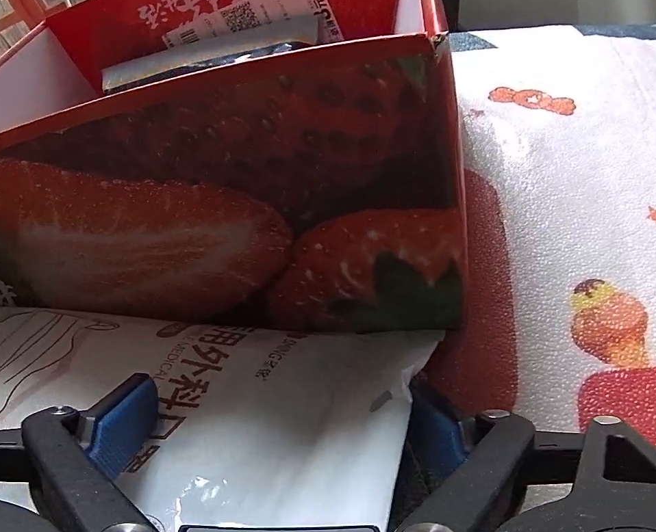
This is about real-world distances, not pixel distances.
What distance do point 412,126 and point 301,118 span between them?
3.1cm

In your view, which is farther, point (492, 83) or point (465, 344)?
point (492, 83)

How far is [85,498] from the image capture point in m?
0.061

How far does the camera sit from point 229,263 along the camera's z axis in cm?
19.5

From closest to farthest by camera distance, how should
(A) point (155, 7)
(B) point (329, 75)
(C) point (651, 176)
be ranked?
(B) point (329, 75) < (C) point (651, 176) < (A) point (155, 7)

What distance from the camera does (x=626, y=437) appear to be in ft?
0.266

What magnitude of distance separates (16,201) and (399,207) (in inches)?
6.05

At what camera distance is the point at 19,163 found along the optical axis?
0.548 feet

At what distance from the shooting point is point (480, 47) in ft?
1.242

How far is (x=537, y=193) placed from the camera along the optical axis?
252 millimetres

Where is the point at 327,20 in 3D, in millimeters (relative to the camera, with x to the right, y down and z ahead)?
(3, -170, 327)

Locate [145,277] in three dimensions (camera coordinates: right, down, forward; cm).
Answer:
(-7.8, 0.5, 21.0)

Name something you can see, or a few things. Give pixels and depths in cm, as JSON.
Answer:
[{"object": "box", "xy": [180, 227], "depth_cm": 18.3}]

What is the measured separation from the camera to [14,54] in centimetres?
31.4

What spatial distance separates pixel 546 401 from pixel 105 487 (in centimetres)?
16.4

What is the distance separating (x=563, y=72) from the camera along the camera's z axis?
1.064 ft

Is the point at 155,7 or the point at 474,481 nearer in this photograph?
the point at 474,481

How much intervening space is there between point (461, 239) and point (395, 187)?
1.30 inches
